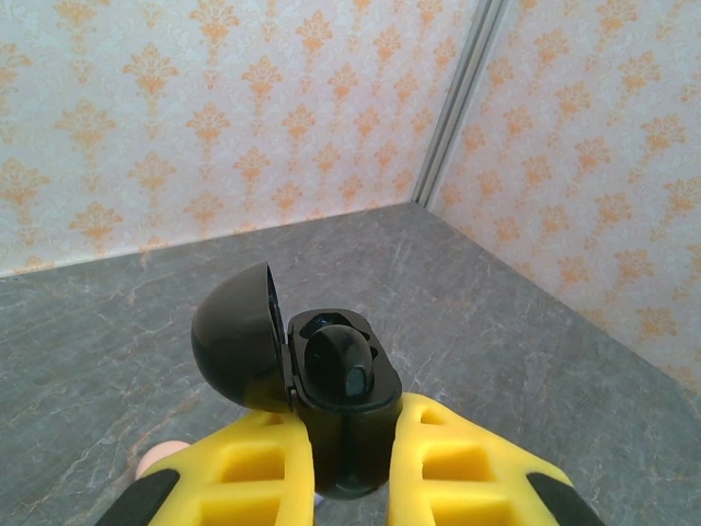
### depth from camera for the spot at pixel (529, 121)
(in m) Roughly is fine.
0.74 m

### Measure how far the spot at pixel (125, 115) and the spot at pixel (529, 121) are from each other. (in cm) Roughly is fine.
63 cm

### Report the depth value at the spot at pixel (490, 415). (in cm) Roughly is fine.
48 cm

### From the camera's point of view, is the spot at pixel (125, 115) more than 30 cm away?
Yes

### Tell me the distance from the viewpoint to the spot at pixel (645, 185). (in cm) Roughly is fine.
64 cm

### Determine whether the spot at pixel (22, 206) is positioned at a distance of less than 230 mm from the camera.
No

